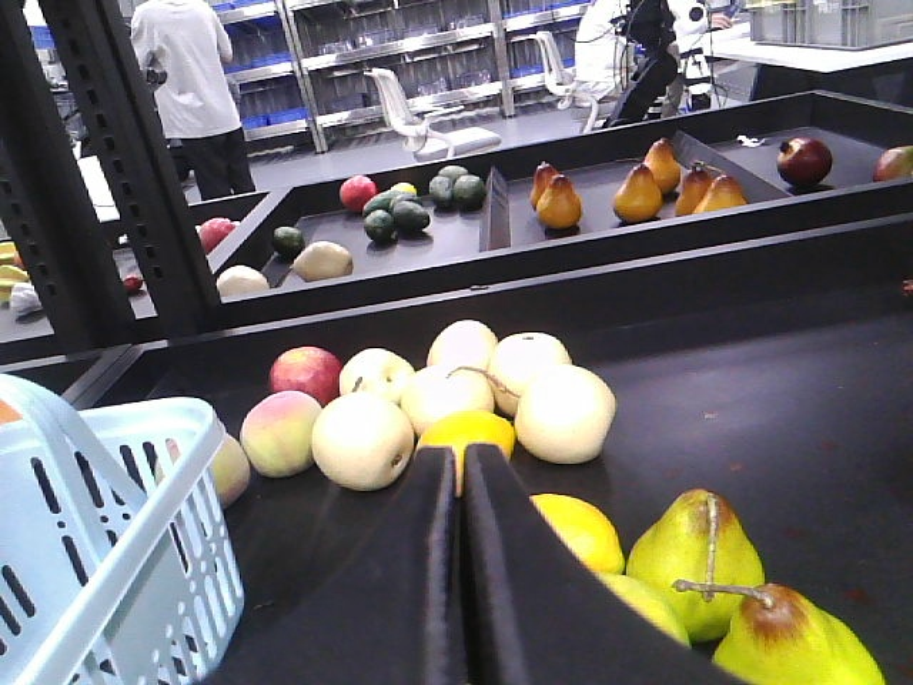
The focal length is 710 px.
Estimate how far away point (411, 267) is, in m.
0.909
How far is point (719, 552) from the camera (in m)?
0.387
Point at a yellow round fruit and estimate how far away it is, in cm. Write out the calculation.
Location: (585, 528)
Edge pixels: (553, 494), (621, 569)
Apparent size = √((621 - 553)² + (569 - 494)²) = 101 px
True size ≈ 6.1 cm
Depth = focal length × true size / apparent size = 710 × 6.1 / 101 = 42.9 cm
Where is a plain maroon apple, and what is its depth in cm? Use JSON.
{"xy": [803, 160], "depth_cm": 109.3}
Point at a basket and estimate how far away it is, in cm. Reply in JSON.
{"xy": [121, 591], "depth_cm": 33.1}
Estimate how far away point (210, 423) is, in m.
0.442
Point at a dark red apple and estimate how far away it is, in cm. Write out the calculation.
Location: (357, 189)
Edge pixels: (344, 206), (369, 177)
Apparent size = √((369 - 344)² + (206 - 177)²) = 38 px
True size ≈ 8.4 cm
Depth = focal length × true size / apparent size = 710 × 8.4 / 38 = 156.9 cm
